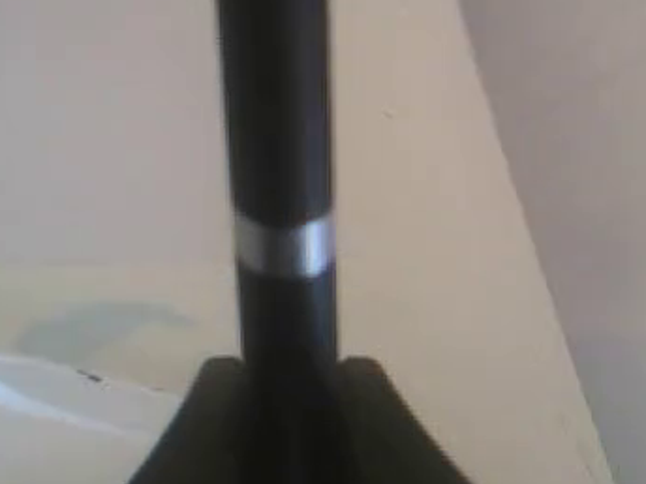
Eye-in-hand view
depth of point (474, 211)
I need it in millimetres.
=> 652 millimetres.
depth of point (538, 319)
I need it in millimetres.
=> 671 millimetres.
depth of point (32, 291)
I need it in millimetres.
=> 356 millimetres.
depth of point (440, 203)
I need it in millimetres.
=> 621 millimetres.
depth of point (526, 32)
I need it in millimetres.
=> 782 millimetres.
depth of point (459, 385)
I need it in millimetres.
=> 564 millimetres.
